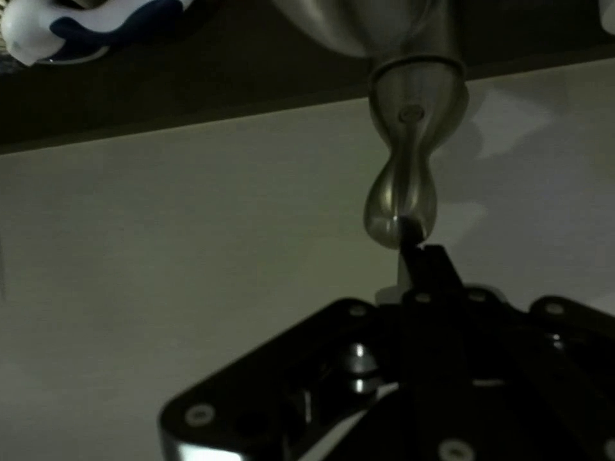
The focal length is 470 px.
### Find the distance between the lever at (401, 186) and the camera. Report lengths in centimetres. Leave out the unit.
18.4

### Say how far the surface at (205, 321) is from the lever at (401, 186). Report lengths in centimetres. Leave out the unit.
24.4

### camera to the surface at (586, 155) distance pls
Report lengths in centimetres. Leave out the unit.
29.5

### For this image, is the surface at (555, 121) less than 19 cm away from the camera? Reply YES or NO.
NO

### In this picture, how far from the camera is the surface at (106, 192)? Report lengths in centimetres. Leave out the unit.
42.8

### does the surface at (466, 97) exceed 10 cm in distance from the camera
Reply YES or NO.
YES

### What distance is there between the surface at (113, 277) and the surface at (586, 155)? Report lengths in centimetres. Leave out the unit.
37.8

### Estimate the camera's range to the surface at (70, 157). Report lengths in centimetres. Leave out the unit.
44.8

